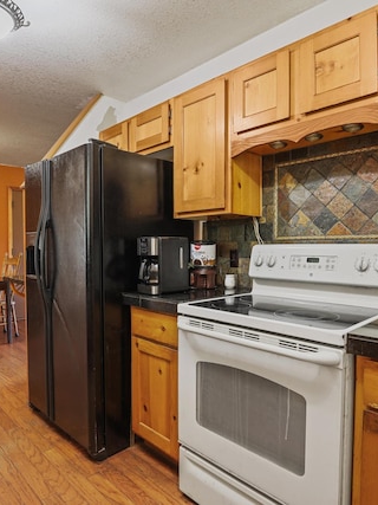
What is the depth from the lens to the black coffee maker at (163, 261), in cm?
201.0
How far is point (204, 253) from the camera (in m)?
2.199
